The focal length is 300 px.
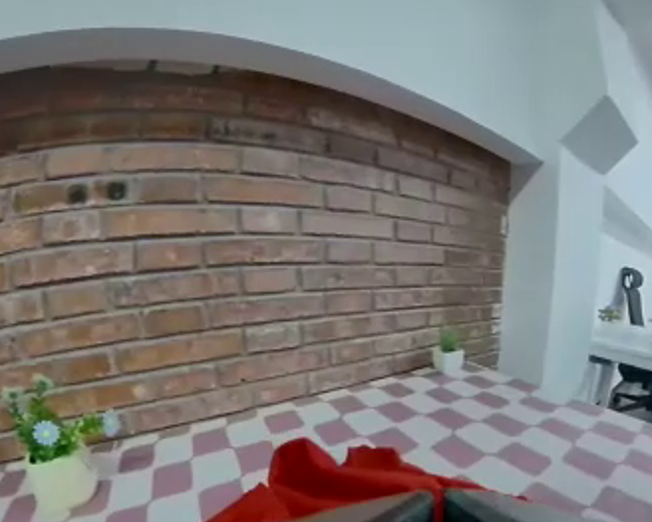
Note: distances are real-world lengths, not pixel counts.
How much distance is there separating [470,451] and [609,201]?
1.603m

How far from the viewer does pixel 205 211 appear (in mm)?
604

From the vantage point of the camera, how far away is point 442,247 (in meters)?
0.825

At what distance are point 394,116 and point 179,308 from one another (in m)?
0.651

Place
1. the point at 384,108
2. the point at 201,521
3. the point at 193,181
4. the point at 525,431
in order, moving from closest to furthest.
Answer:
the point at 201,521
the point at 525,431
the point at 193,181
the point at 384,108

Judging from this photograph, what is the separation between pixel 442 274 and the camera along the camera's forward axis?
2.708ft

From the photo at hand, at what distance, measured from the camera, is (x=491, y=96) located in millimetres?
720

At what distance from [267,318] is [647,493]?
28.99 inches

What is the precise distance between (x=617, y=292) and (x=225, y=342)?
2414 mm

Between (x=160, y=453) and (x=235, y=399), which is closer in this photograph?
(x=160, y=453)

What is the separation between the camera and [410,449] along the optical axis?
1.328 ft

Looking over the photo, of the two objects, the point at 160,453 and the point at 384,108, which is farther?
the point at 384,108

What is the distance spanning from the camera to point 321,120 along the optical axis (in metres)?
0.691

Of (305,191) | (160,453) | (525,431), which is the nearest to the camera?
(525,431)

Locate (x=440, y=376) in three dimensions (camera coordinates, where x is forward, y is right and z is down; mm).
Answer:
(717, 294, 302)

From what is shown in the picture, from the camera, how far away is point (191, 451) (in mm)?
462

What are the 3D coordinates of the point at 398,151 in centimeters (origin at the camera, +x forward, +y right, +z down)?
(76.8, 16.9, -28.3)

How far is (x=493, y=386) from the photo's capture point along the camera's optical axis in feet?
2.012

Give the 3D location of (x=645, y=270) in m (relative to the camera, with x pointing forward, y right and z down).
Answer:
(1.838, 2.909, -0.133)

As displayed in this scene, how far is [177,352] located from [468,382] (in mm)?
660

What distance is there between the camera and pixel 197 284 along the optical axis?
1.941ft

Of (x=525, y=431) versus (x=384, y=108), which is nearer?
(x=525, y=431)

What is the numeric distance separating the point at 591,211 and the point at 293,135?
3.402 feet
